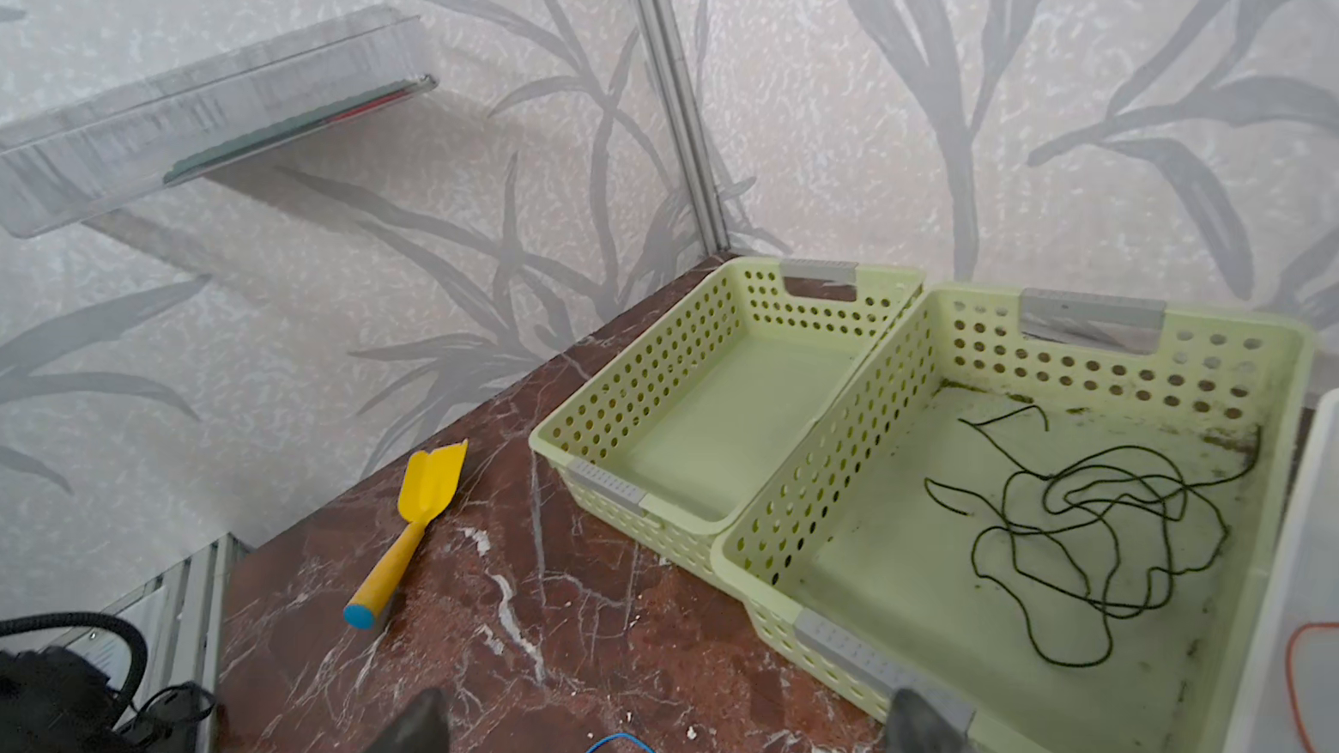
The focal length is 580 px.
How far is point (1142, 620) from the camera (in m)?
0.30
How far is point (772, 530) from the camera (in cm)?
36.4
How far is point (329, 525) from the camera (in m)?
0.62
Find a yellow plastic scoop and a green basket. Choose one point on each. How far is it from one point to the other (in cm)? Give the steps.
Yellow plastic scoop: pixel (436, 467), depth: about 60.7 cm
Green basket: pixel (843, 560), depth: about 38.9 cm
Offset in the image plane: about 36.0 cm
Depth offset = 60.7 - 38.9 = 21.8 cm
Distance = sqrt(offset in the image plane^2 + depth offset^2) = sqrt(36.0^2 + 21.8^2) = 42.1 cm
